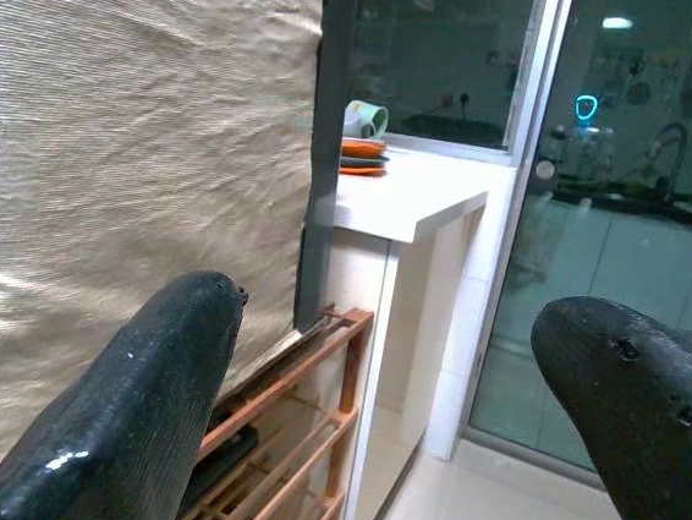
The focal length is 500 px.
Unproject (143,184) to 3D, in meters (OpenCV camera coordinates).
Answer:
(-0.132, -0.049, 0.327)

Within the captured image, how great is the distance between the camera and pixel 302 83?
18.07 inches

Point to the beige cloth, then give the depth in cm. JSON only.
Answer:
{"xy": [135, 162], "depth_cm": 31.7}

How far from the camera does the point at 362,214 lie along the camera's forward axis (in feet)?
2.342

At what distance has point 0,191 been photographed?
0.260 metres

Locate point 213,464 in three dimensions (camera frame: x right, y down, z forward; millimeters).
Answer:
(-137, 212, 511)

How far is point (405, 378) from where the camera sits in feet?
2.951

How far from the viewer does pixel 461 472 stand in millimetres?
1190

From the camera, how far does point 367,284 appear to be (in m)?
0.751

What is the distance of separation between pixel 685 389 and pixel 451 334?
107.0 centimetres

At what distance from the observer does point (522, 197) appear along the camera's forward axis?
107.0 cm

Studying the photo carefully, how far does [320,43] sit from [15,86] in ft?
0.942

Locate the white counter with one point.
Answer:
[415,198]

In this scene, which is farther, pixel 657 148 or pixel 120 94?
pixel 657 148

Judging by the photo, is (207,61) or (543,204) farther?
(543,204)

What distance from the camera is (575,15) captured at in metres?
0.991

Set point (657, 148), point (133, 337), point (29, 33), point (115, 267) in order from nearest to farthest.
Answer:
point (133, 337) < point (29, 33) < point (115, 267) < point (657, 148)

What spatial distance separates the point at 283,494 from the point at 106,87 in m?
0.532
